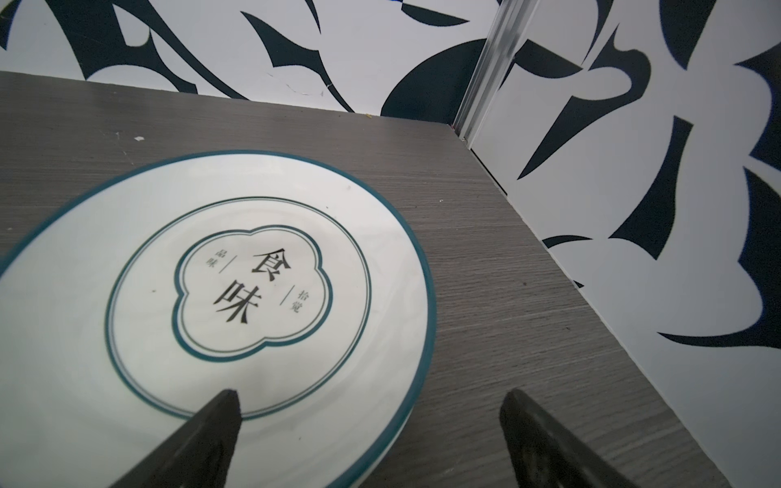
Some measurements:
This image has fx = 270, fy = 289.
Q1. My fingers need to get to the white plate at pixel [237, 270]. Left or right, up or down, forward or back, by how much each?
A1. 8 cm left; 0 cm up; 8 cm forward

